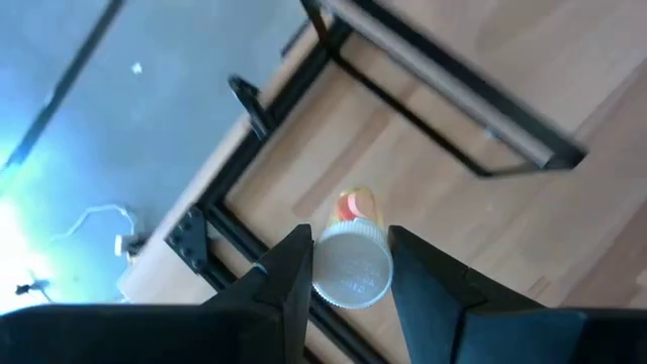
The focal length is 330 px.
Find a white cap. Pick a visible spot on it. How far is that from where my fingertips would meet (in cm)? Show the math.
Where the fingertips would meet: pixel (356, 242), depth ≈ 11.0 cm
White cap: pixel (354, 261), depth ≈ 9.4 cm
Forward = object depth - fingertip depth = 9.4 - 11.0 = -1.6 cm
Right of the fingertips ≈ -0.2 cm
Down from the fingertips ≈ 0.3 cm
Straight-line distance = √(forward² + right² + down²) = √((-1.6)² + (-0.2)² + 0.3²) = 1.6 cm
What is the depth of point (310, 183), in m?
0.374
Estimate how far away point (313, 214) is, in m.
0.373
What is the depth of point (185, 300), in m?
0.409
